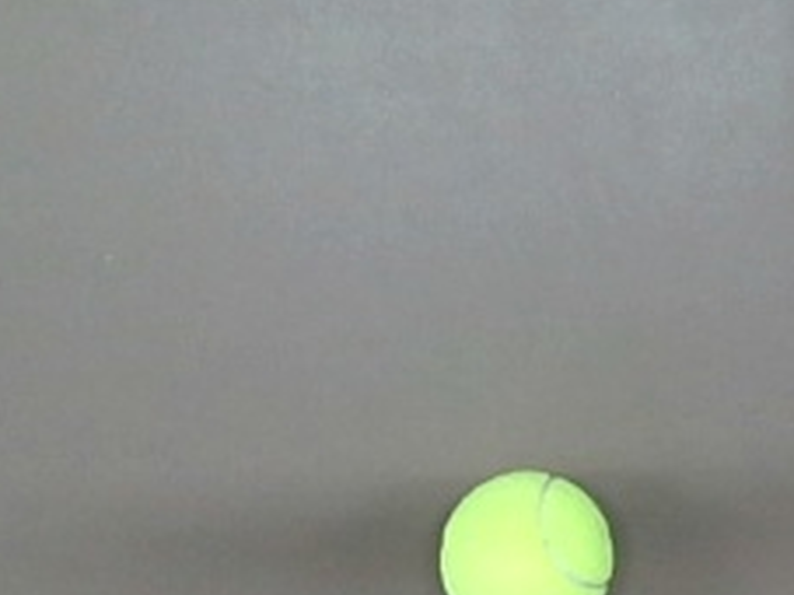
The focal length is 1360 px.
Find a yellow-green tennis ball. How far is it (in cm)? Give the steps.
Pixel: (529, 533)
Edges: (442, 556), (610, 556)
Size in pixels = 610 - 442 = 168 px
True size ≈ 6.2 cm
Distance from the camera = focal length * true size / size in pixels = 1360 * 6.2 / 168 = 50.2 cm
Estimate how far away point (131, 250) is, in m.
0.534
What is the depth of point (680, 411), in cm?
54.1
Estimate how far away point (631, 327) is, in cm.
53.5
